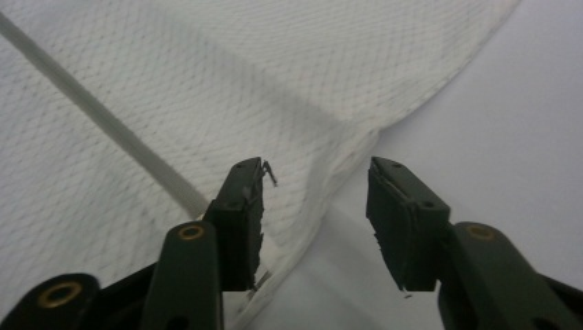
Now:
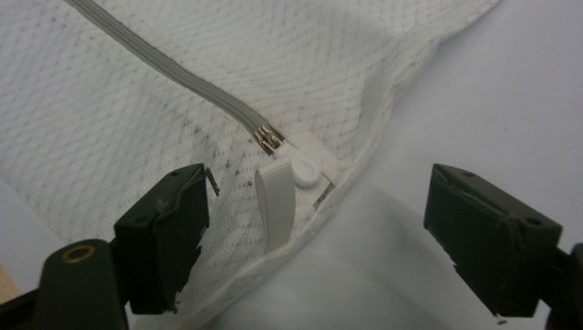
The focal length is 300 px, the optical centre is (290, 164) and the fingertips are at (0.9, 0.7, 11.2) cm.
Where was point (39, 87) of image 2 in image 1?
[3, 155]
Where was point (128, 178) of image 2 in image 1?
[74, 258]
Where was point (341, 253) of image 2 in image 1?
out of view
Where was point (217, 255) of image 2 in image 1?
out of view
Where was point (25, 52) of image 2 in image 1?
out of view
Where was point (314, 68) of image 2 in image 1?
[266, 146]
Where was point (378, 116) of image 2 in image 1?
[317, 206]
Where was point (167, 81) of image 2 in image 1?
[124, 157]
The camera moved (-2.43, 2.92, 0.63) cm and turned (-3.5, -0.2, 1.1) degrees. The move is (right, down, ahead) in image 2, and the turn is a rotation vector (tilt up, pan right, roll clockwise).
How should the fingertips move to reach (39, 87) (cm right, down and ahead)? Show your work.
Match in image 1: (3, 155)
Lens distortion: small
Corrected for the turn = (3, 155) rotated by (3.5, 0.2, -1.1) degrees = (4, 142)
Shift in y = 142 - 87 = 55 px
Pixels from centre = 142 - 164 = -22 px
Depth = (focal length · move down - pixels from centre · move ahead) / shift = (300 · 2.92 - (-22) · 0.63) / 55 = (876 - (-13.86)) / 55 = 889.86 / 55 = 16.2 cm
Right of the camera ≈ -13.8 cm
Down from the camera ≈ -4.2 cm
Offset = (right, down, depth) - fingertips = (-13.8, -4.2, 16.2) - (0.9, 0.7, 11.2) = (-14.7, -4.9, 5.0) cm
Between the fingers? no
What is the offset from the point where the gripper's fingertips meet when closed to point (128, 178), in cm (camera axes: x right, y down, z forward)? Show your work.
Match in image 1: (74, 258)
Lens distortion: small
Corrected for the turn = (74, 258) rotated by (3.5, 0.2, -1.1) degrees = (81, 242)
Shift in y = 242 - 178 = 64 px
Pixels from centre = 242 - 164 = 78 px
Depth = (focal length · move down - pixels from centre · move ahead) / shift = (300 · 2.92 - 78 · 0.63) / 64 = (876 - 49.14) / 64 = 826.86 / 64 = 12.9 cm
Right of the camera = (x - centre x) · depth / focal length = (128 - 290) · 12.9 / 300 = -7.0 cm
Down from the camera = (y - centre y) · depth / focal length = (178 - 164) · 12.9 / 300 = 0.6 cm
Offset = (right, down, depth) - fingertips = (-7.0, 0.6, 12.9) - (0.9, 0.7, 11.2) = (-7.9, -0.1, 1.7) cm
Between the fingers? no
